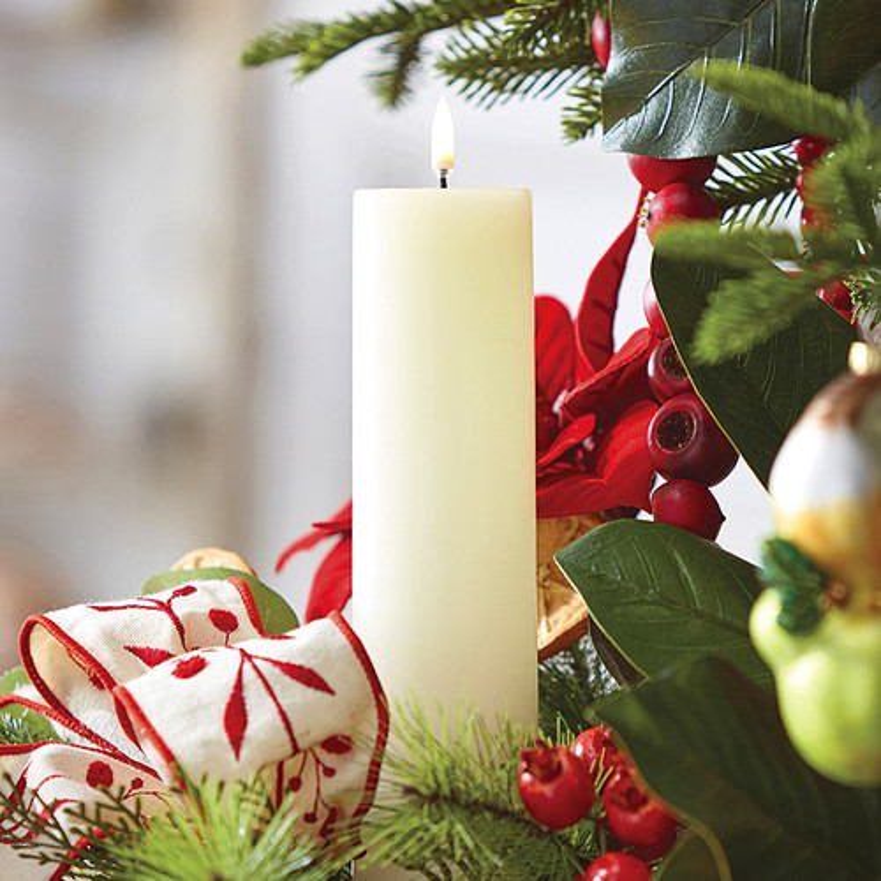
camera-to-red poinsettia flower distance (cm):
58
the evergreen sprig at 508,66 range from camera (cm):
60
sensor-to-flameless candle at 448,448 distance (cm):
49
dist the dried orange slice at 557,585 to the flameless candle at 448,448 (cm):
9
